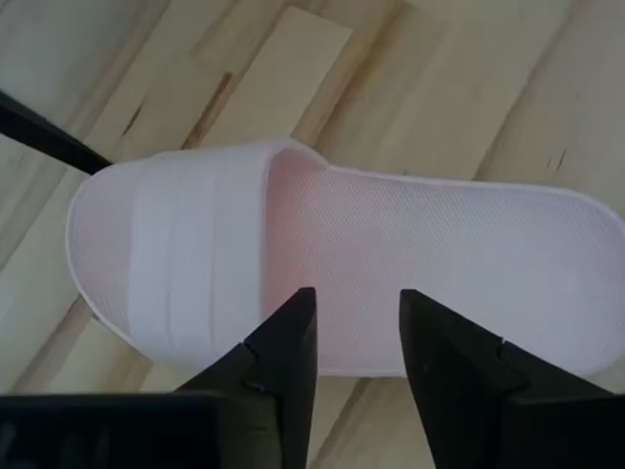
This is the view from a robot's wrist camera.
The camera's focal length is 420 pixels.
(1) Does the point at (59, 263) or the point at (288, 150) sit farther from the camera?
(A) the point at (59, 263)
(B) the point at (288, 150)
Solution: A
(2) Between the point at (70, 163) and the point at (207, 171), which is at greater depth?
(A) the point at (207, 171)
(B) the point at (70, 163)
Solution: B
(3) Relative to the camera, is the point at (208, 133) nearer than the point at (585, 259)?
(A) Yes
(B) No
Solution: B
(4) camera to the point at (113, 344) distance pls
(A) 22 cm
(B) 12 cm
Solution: A
